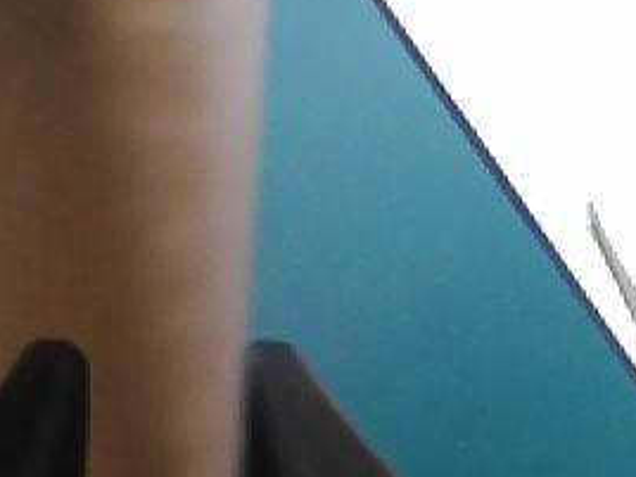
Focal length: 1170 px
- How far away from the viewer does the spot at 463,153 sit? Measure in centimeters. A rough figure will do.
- roughly 27 cm
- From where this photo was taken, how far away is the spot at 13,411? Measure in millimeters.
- roughly 99 mm
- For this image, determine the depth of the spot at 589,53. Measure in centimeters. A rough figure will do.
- roughly 39 cm
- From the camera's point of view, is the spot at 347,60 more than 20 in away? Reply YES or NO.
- NO
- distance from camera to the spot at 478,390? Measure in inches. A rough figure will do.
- roughly 11 in
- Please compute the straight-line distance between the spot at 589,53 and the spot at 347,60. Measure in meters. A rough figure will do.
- roughly 0.16 m
